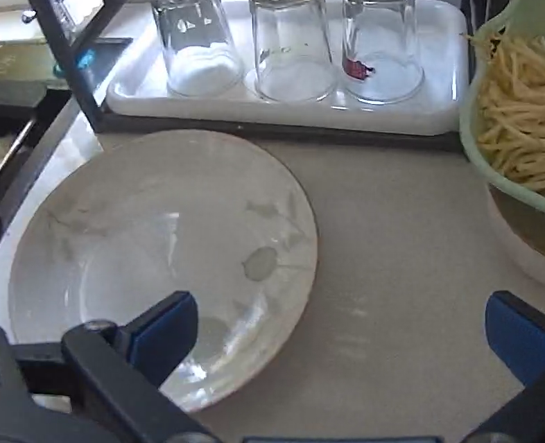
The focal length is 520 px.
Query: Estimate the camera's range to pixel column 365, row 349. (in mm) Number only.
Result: 258
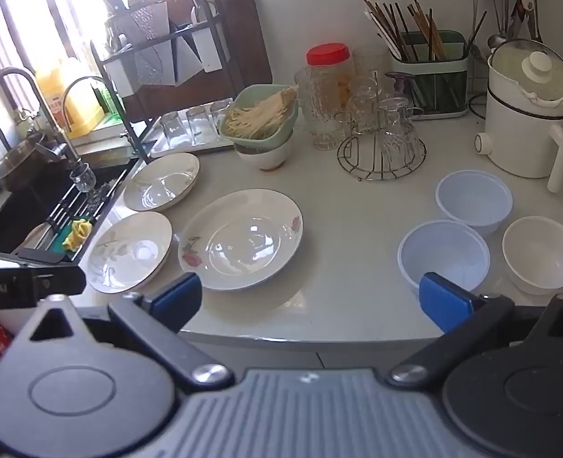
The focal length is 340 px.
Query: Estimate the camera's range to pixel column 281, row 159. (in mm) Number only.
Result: 622
